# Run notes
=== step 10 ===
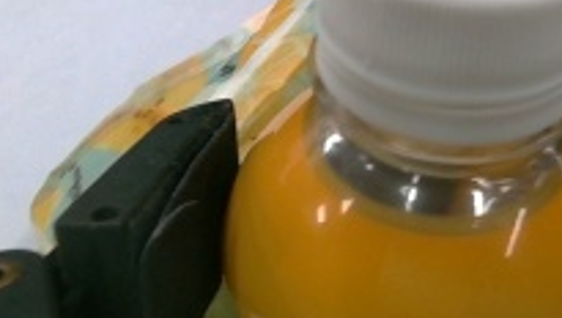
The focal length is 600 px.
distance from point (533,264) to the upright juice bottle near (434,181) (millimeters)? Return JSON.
{"result_mm": 14}
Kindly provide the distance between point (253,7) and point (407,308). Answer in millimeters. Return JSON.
{"result_mm": 313}
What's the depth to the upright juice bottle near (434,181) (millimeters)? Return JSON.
{"result_mm": 61}
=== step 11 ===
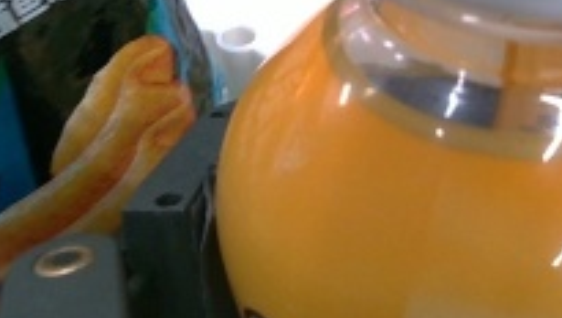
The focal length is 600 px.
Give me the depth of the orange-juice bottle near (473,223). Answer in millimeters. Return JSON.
{"result_mm": 57}
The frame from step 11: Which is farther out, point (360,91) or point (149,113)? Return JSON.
{"result": "point (149,113)"}
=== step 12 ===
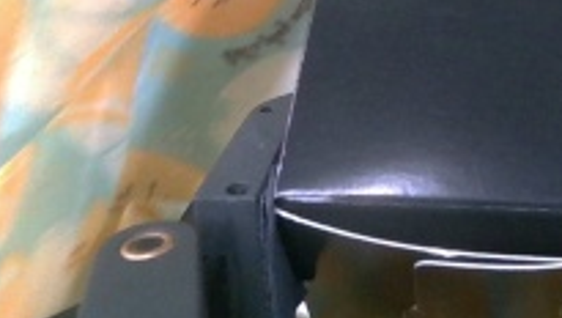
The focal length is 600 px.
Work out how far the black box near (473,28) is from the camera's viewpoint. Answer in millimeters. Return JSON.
{"result_mm": 86}
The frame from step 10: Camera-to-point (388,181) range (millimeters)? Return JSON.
{"result_mm": 63}
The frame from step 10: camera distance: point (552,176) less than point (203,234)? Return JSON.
{"result": true}
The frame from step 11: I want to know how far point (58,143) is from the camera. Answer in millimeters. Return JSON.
{"result_mm": 122}
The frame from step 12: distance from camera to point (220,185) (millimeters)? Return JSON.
{"result_mm": 80}
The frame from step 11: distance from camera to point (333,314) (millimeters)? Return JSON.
{"result_mm": 64}
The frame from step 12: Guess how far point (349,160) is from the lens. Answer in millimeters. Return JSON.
{"result_mm": 77}
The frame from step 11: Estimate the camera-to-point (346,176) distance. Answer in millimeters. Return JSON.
{"result_mm": 62}
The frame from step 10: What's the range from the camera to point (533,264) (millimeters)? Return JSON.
{"result_mm": 61}
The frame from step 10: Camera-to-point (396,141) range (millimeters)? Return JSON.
{"result_mm": 60}
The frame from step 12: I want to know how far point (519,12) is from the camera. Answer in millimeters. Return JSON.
{"result_mm": 86}
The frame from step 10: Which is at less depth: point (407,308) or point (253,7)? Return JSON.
{"result": "point (407,308)"}
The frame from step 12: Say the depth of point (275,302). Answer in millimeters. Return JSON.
{"result_mm": 80}
